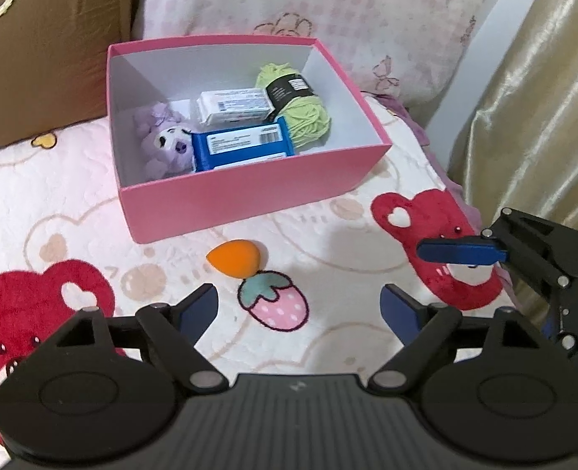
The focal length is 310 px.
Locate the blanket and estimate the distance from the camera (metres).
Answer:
(42, 217), 0.264 metres

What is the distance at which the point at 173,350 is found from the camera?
0.234 ft

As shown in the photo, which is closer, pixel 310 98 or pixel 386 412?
pixel 386 412

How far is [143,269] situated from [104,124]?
204mm

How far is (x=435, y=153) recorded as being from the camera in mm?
942

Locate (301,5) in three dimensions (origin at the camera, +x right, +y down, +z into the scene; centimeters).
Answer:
(1.6, -30.6, 33.7)

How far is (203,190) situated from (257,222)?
108mm

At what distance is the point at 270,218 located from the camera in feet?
1.180

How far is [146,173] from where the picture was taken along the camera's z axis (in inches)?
11.90

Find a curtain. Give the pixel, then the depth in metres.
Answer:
(552, 104), 0.481 metres

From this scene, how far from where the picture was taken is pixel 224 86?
0.394m

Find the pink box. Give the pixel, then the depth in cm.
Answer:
[250, 196], 30.0 cm

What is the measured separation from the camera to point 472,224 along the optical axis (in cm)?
45.8

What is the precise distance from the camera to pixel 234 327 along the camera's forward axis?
29.5cm

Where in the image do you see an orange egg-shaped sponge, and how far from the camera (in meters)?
(234,259), 0.302 meters

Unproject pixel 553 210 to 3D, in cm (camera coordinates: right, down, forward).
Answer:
(64.9, -4.7, 56.0)

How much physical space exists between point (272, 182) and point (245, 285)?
10.9cm

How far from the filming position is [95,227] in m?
0.286

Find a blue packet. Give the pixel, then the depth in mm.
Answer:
(242, 145), 343 mm

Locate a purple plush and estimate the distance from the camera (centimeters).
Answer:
[165,141], 31.0 centimeters

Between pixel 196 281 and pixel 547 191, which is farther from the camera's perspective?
pixel 547 191

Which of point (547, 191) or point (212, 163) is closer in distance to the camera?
point (212, 163)

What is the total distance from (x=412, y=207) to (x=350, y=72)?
239mm
